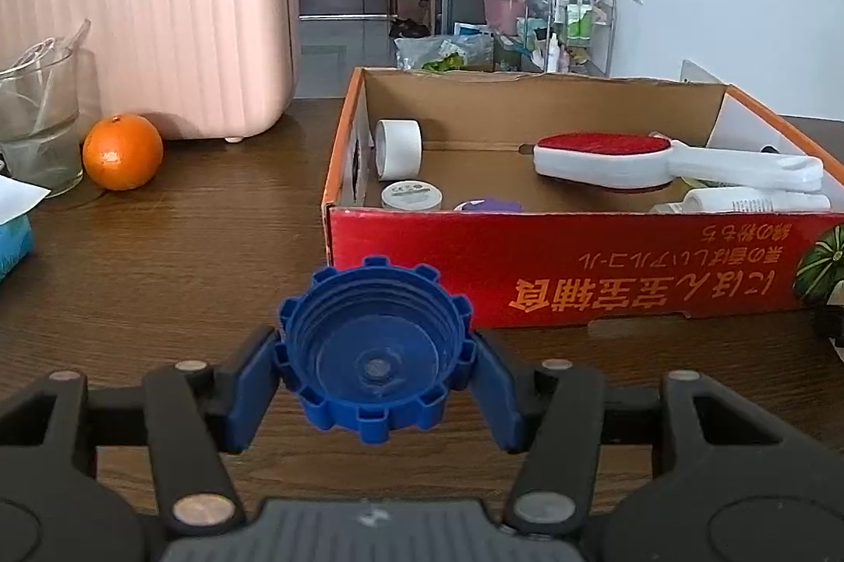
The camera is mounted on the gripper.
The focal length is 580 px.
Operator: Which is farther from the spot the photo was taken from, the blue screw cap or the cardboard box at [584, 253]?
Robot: The cardboard box is the more distant one.
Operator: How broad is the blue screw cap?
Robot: Best guess: 4.6 centimeters.
